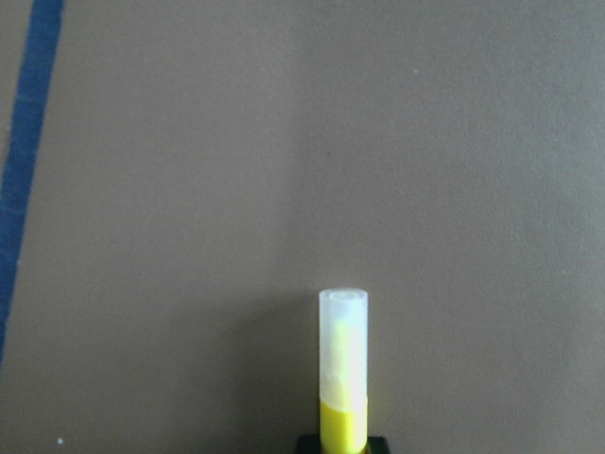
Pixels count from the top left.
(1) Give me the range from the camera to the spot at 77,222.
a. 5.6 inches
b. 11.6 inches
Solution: a
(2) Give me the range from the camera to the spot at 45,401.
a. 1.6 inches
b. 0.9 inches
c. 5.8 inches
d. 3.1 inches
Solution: c
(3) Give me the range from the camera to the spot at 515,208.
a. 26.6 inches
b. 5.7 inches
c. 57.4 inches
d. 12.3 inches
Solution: b
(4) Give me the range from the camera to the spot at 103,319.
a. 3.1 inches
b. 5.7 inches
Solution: b
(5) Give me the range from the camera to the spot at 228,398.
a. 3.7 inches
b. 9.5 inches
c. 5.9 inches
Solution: c
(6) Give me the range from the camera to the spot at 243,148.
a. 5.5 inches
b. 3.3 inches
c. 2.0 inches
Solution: a
